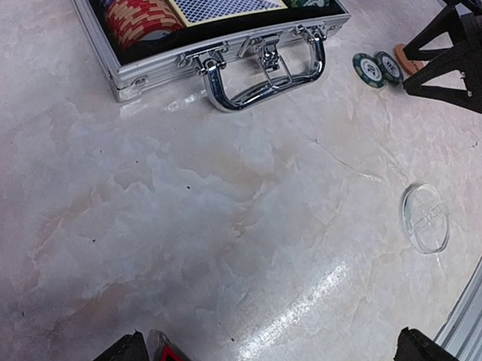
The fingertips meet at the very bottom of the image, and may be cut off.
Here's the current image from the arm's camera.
Operator: is it lined up with the handle @ (272, 87) within 4.5 centimeters or not
Answer yes or no.
Robot: No.
Operator: Please report the left/right offset of the green chip @ (365, 67) from the gripper. I need it in centimeters. Round it.
Robot: In the left-right direction, the green chip @ (365, 67) is displaced from the claw by 9 centimeters right.
Operator: Find how much the green chip @ (365, 67) is above or below the end effector axis, per the wrist camera. I need it in centimeters. Round it.
Robot: The up/down offset of the green chip @ (365, 67) from the tool axis, in the gripper's frame, is 9 centimeters up.
